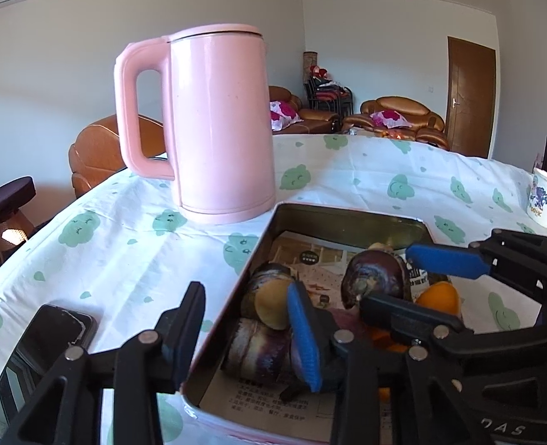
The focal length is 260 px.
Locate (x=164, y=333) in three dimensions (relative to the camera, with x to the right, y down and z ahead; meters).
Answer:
(-0.037, 0.039, 0.077)

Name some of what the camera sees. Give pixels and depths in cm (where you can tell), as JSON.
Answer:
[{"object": "metal tin", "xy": [259, 249], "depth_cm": 18.8}, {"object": "pink kettle", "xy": [211, 121], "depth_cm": 24.5}, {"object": "black phone", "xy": [34, 360]}]

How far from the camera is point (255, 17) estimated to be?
2.73 m

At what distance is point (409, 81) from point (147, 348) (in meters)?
4.50

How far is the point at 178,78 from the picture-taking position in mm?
219

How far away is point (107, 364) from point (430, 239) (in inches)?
9.65

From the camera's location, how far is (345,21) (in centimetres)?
323.6

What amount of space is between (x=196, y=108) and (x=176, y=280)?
172mm

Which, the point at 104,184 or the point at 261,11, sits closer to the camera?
the point at 104,184

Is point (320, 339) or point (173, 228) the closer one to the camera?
point (320, 339)

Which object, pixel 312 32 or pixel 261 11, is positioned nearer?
pixel 261 11

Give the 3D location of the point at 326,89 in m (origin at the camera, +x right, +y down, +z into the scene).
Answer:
(0.896, -2.105, 3.618)

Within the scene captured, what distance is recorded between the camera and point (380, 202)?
1.123 feet

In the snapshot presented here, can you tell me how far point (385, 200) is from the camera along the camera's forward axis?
0.35m

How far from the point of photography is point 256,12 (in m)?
2.71

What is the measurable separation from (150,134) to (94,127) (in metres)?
0.37

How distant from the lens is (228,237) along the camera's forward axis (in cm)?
27.1

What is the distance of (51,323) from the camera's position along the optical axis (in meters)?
0.14
